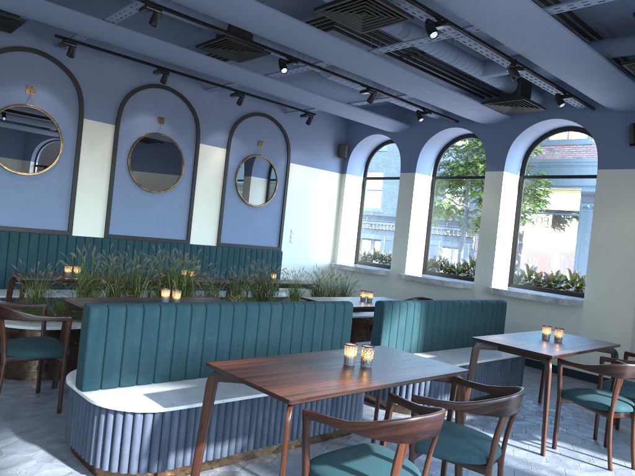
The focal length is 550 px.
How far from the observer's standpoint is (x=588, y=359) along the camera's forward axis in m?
6.93

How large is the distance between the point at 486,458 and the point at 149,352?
6.69 feet

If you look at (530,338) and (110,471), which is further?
(530,338)

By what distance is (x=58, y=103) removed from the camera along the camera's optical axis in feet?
22.7

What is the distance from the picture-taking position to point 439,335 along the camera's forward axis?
18.1 ft

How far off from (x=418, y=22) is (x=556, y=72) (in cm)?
153

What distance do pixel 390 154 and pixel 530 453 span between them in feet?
22.4

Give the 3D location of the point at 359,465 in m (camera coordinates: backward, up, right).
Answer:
(-2.44, -1.01, 0.19)

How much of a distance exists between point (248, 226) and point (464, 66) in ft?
14.1

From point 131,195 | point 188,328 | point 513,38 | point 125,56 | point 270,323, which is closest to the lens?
point 188,328

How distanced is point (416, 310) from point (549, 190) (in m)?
3.91

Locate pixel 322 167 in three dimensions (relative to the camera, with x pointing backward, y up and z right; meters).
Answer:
(-10.06, 1.30, 0.10)

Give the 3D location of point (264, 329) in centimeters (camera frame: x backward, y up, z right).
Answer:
(-400, -67, -39)

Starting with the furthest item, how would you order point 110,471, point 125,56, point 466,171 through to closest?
point 466,171
point 125,56
point 110,471

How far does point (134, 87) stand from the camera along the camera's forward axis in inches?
298

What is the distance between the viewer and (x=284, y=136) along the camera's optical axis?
9393mm

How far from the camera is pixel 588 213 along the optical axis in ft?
24.7

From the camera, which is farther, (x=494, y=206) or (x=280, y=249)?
(x=280, y=249)

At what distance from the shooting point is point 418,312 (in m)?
5.24

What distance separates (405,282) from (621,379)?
5.20 meters

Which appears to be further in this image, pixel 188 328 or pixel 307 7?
pixel 307 7

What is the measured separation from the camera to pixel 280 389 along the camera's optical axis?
255 centimetres

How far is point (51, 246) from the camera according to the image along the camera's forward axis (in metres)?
6.92
